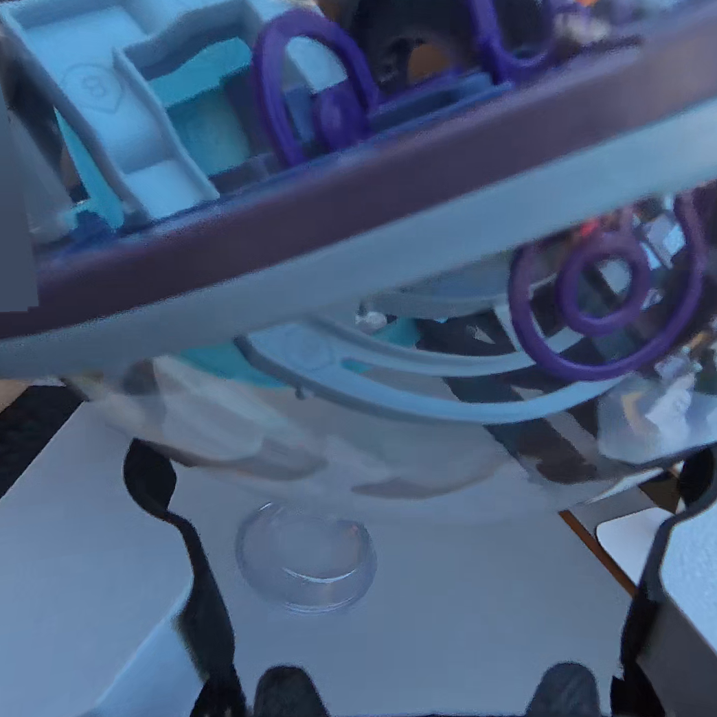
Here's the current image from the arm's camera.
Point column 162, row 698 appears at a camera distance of 6.8 cm.
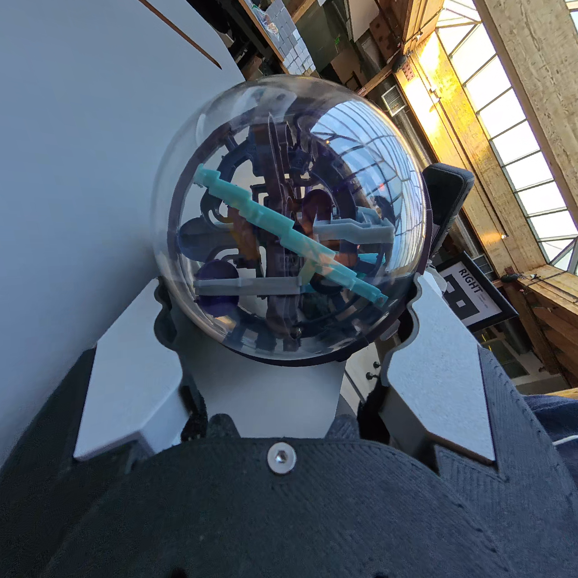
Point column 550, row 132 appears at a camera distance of 306.7 cm.
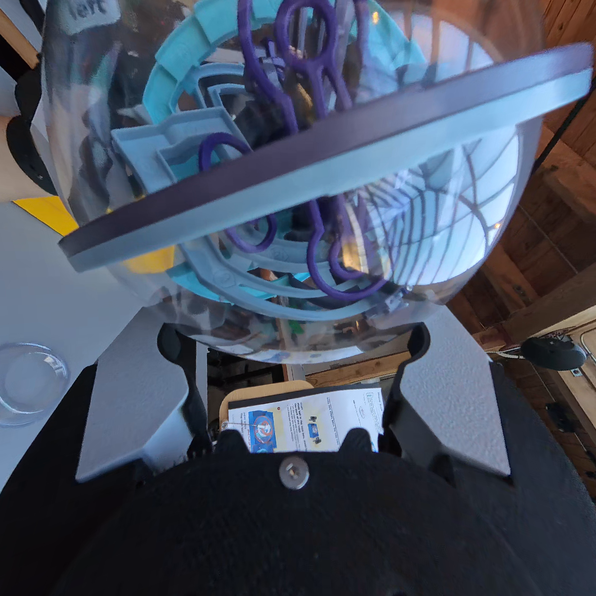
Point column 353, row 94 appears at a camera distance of 5.1 cm.
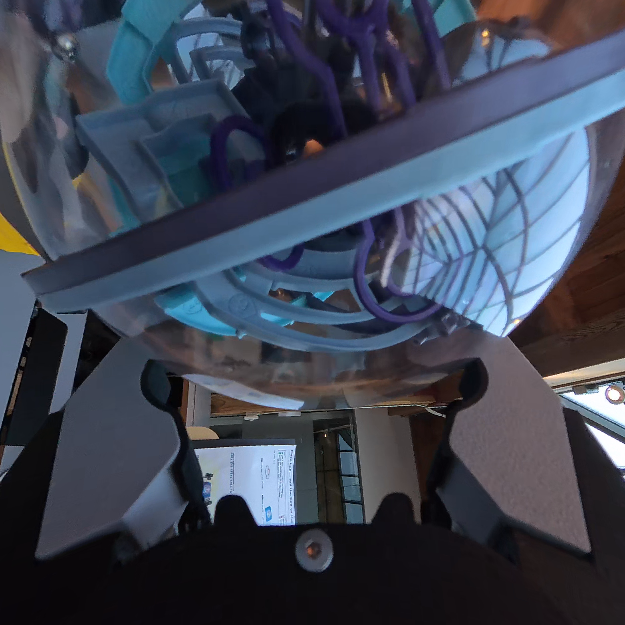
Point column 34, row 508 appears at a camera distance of 5.9 cm.
